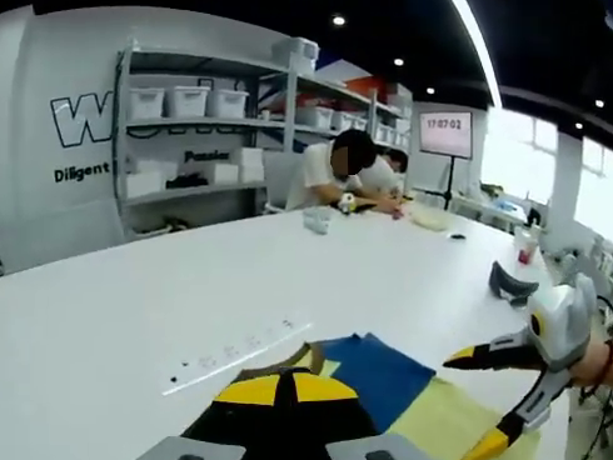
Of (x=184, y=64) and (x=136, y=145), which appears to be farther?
(x=136, y=145)

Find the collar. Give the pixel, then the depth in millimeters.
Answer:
(303, 359), 370 millimeters

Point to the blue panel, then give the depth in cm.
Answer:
[384, 375], 34.4 cm

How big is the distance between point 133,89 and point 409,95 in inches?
196.00

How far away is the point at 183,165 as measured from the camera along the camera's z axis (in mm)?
2373

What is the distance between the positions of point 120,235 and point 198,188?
1204 millimetres

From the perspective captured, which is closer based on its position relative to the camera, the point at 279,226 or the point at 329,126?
the point at 279,226

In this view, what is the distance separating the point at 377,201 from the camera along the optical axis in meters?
1.357

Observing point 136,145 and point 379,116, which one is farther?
point 379,116

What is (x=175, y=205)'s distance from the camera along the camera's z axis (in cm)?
226.7

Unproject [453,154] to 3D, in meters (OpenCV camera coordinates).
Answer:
(1.138, -0.598, 1.765)

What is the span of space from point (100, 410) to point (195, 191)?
1876 mm

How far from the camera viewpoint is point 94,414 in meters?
0.194

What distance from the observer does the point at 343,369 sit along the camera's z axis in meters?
0.359

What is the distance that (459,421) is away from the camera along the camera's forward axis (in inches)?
10.08

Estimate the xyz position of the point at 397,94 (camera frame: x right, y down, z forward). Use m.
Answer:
(1.725, -2.522, 4.270)

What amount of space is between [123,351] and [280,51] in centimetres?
297.9

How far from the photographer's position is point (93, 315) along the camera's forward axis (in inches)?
14.77

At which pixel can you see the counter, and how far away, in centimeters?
[120, 319], 38.8 centimeters

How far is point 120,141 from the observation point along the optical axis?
4.538 feet
